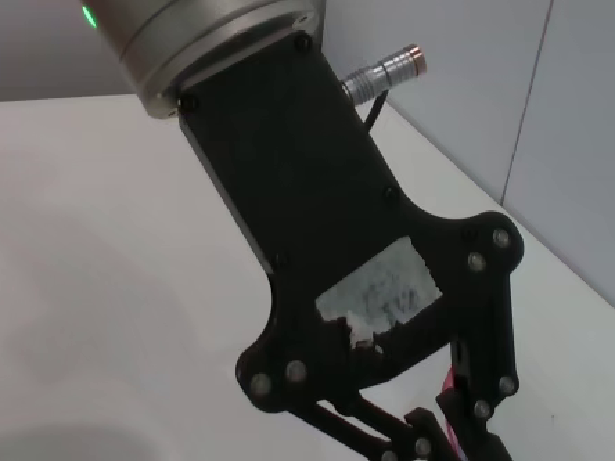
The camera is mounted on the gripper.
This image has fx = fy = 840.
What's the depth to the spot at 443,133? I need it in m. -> 0.753
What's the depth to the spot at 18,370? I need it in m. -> 0.473
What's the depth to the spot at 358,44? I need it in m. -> 0.890
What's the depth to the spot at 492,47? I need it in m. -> 0.666
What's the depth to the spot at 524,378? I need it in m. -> 0.500
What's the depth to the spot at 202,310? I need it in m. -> 0.531
